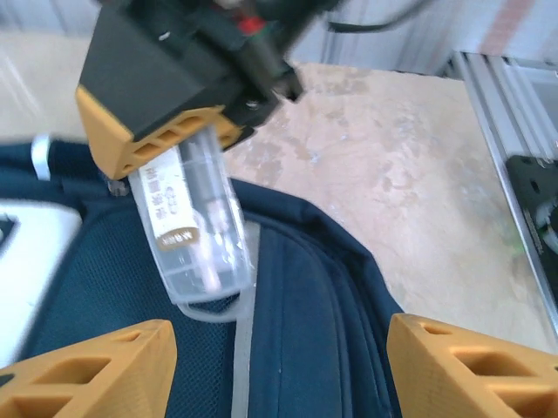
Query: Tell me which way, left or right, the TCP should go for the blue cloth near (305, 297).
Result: Right
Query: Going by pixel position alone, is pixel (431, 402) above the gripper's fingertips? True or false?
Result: False
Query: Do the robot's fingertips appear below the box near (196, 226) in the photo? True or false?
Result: True
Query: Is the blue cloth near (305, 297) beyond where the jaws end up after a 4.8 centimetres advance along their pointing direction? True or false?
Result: True
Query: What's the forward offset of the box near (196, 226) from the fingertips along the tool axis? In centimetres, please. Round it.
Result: Around 6 centimetres
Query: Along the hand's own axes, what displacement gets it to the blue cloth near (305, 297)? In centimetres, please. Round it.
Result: Right: 2 centimetres, down: 6 centimetres, forward: 8 centimetres
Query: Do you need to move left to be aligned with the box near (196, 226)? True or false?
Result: True
